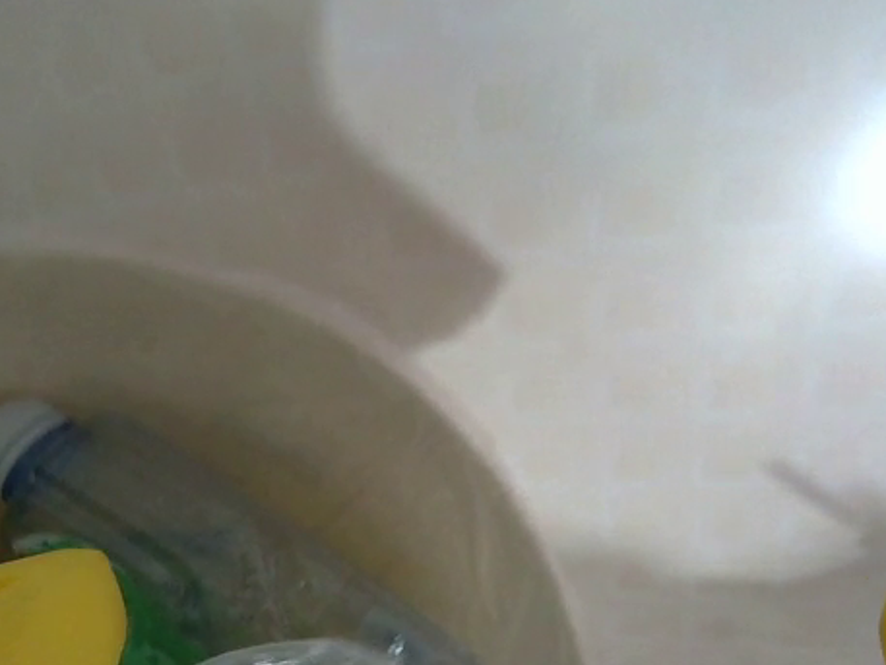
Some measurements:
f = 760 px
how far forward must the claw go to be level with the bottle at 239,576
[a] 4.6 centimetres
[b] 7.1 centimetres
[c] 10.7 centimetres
[c] 10.7 centimetres
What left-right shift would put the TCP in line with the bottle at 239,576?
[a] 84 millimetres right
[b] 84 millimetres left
[b] 84 millimetres left
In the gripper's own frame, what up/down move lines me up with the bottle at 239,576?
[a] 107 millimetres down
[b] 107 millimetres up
[a] 107 millimetres down
